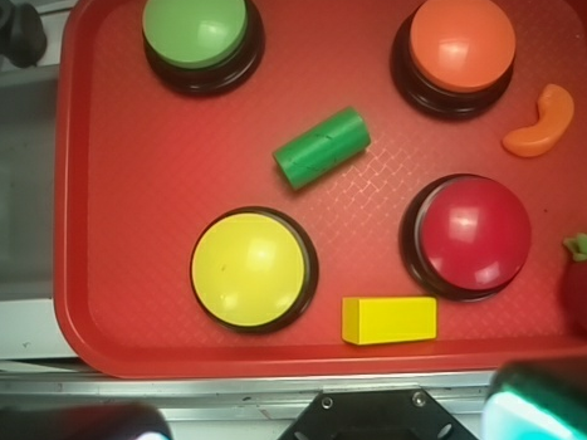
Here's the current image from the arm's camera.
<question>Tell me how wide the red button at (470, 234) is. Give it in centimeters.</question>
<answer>7.3 centimeters.</answer>
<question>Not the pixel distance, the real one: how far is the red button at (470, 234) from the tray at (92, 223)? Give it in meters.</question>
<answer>0.260 meters.</answer>
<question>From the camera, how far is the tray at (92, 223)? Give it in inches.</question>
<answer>11.4 inches.</answer>
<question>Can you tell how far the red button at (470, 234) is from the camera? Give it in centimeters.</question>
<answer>25.4 centimeters.</answer>
